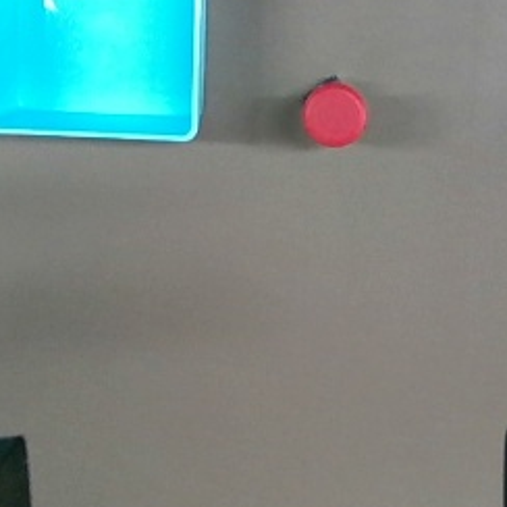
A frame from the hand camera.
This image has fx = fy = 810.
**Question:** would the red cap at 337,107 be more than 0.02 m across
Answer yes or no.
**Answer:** Yes.

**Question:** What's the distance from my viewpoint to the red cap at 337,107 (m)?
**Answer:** Roughly 0.480 m.

